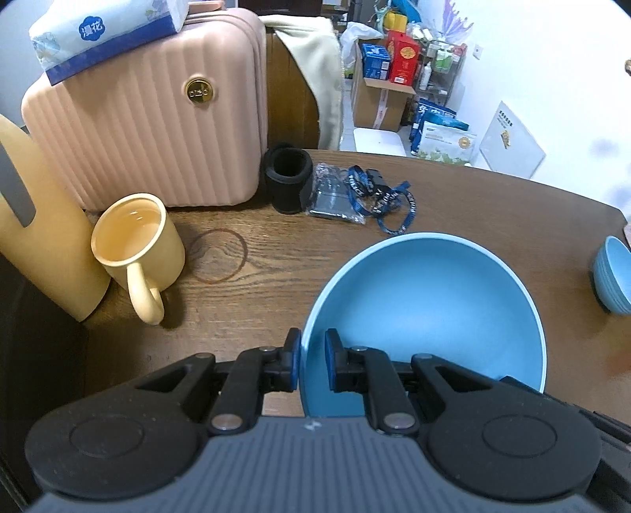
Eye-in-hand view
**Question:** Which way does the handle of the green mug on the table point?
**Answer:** The mug on the table is pale yellow, not green, and its handle points toward the gripper.

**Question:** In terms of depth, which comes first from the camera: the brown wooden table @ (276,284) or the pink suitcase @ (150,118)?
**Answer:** The pink suitcase

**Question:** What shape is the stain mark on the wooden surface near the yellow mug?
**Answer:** A ring

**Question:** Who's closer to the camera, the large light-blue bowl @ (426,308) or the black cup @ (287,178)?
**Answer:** The large light-blue bowl

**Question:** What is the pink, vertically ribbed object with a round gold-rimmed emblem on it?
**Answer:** A suitcase

